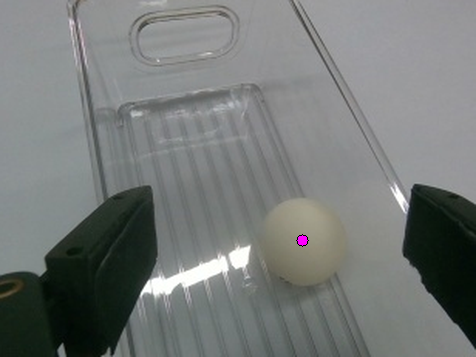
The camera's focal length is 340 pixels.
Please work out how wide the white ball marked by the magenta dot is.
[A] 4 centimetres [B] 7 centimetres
[A]
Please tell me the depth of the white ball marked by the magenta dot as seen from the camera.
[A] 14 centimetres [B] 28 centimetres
[A]
